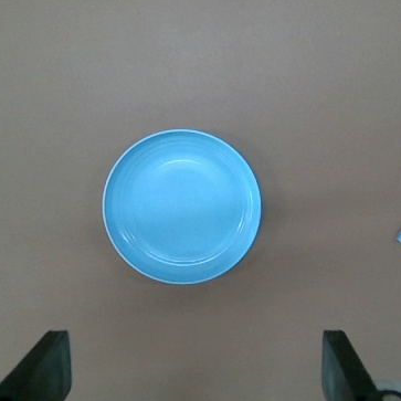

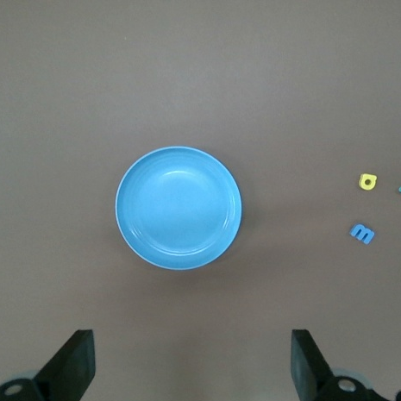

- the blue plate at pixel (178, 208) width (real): 0.198 meters
